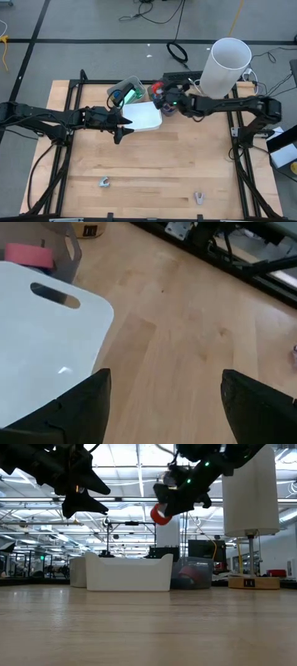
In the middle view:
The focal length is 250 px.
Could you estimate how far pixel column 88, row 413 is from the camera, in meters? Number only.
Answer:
0.074
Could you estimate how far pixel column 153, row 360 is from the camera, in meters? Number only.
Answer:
0.346
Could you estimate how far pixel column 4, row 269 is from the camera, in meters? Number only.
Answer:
0.248
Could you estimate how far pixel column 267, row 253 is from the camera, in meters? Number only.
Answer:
0.880
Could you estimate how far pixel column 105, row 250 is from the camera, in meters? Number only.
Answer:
0.475
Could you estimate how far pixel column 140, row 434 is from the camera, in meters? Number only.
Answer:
0.272
